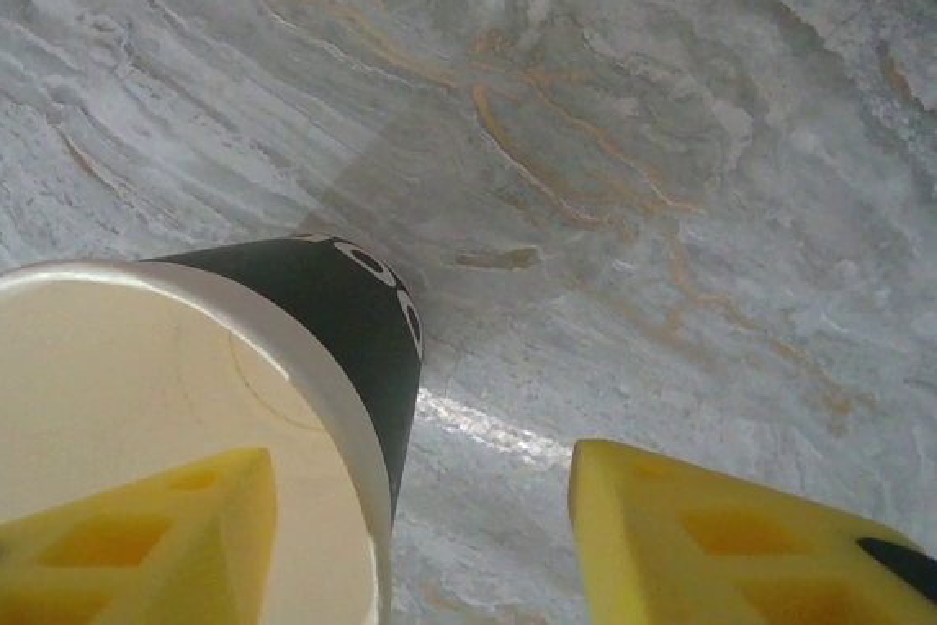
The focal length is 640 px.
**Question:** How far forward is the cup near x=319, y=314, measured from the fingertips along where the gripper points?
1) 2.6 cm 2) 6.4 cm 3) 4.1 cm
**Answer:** 1

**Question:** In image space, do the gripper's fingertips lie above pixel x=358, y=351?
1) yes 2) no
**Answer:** 2

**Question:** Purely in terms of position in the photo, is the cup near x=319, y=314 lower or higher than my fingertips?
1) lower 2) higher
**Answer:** 2

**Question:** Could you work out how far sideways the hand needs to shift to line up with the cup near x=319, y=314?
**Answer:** left by 1.8 cm

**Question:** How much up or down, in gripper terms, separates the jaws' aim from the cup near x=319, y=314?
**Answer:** up by 1.1 cm

